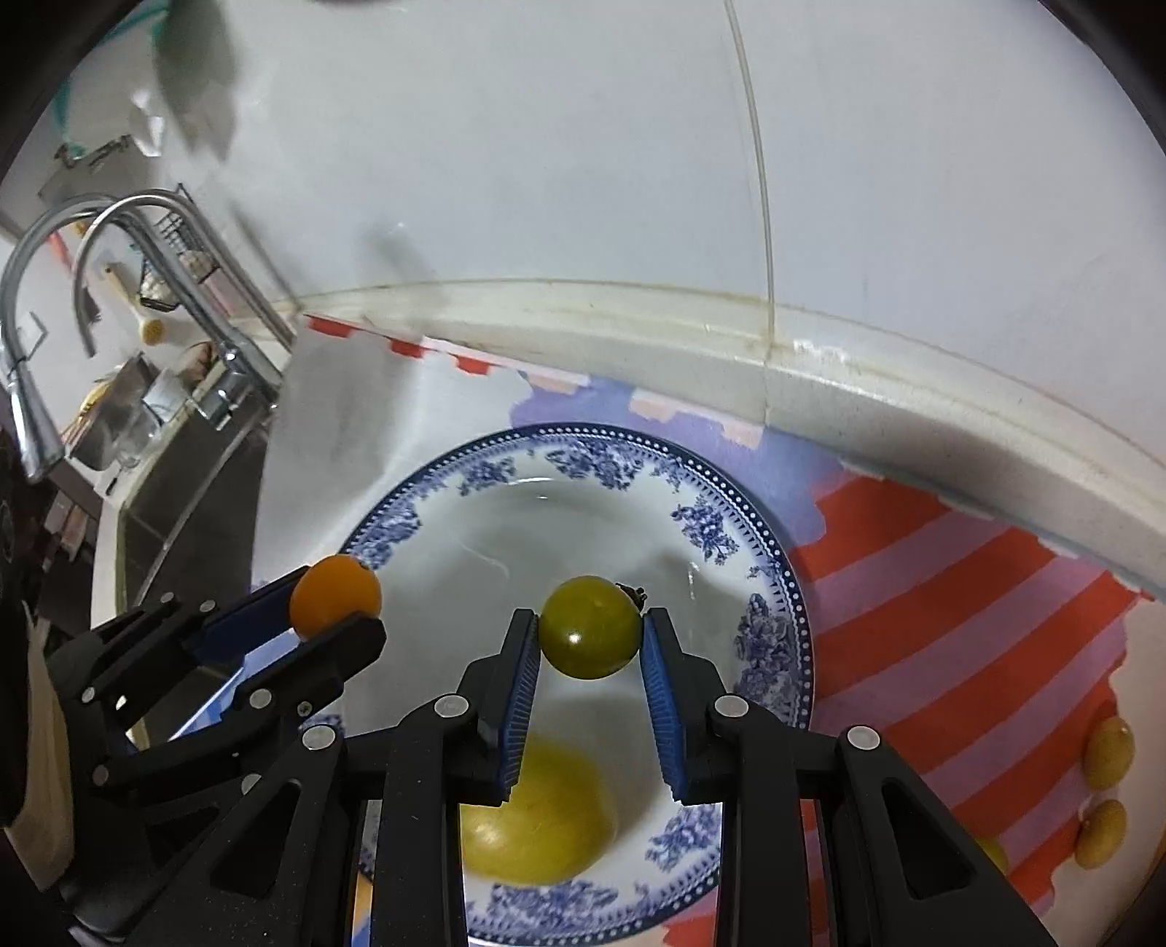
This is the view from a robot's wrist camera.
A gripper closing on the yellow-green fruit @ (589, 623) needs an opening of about 2.8 centimeters.
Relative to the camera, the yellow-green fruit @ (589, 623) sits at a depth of 11.2 centimeters.
